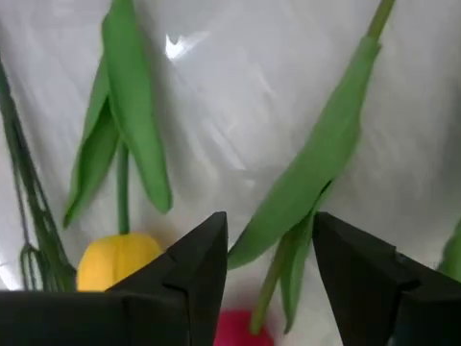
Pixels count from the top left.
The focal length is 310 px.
Operator: Does the extended centerline of the gripper come within 5 cm of the smooth green stem located at (122,152)?
Robot: No.
Operator: What is the distance that the fingertips are from the yellow tulip? I need it in centimetres. Number only.
Robot: 6.1
Operator: Along the approach vector, what's the offset from the TCP to the smooth green stem located at (122,152)? I need it in centimetres. Number only.
Robot: 3.3
